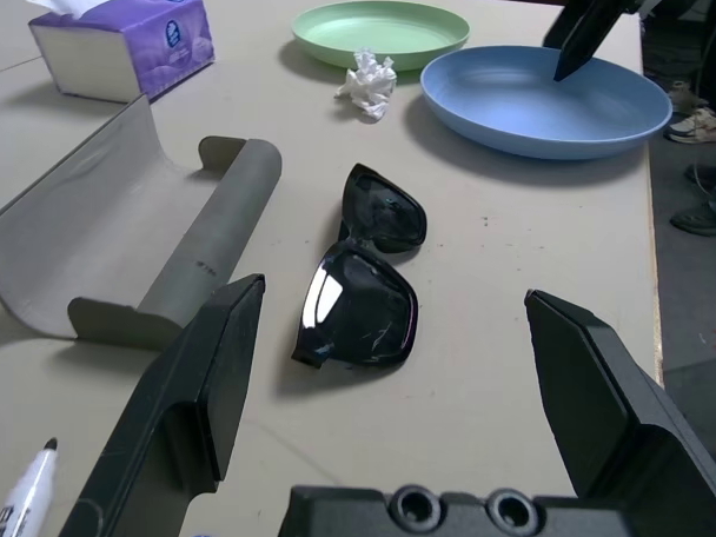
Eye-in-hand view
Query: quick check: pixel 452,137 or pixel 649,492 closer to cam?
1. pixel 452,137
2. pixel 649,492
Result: 2
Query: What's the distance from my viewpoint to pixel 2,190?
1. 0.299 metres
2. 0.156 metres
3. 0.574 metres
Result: 1
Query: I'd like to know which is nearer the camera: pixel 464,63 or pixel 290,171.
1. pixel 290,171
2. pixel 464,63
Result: 1
